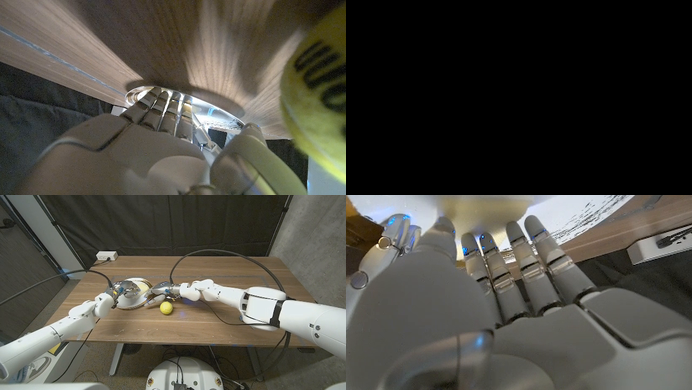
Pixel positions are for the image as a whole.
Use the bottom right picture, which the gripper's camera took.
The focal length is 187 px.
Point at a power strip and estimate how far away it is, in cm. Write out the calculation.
Position in the image: (671, 242)
Edge pixels: (668, 232), (674, 253)
Apparent span = √((674 − 668)² + (253 − 232)²) = 22 px
Physical span ≈ 5.0 cm
Depth = focal length × physical span / apparent span = 187 × 5.0 / 22 = 42.5 cm
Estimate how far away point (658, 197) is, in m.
0.247
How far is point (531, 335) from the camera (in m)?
0.064
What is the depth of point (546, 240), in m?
0.118
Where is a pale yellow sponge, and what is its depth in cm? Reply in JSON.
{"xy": [482, 199], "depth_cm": 13.7}
